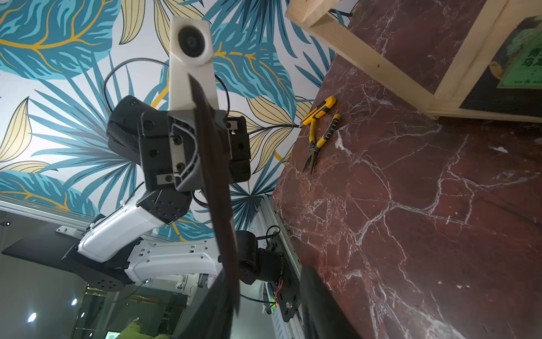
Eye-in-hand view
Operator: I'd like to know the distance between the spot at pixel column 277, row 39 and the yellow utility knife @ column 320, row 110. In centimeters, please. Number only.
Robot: 27.5
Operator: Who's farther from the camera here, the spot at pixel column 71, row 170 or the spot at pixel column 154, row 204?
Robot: spot at pixel column 71, row 170
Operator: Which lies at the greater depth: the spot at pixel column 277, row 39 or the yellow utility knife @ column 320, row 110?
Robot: spot at pixel column 277, row 39
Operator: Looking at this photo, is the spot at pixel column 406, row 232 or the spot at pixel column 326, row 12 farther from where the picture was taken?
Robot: spot at pixel column 406, row 232
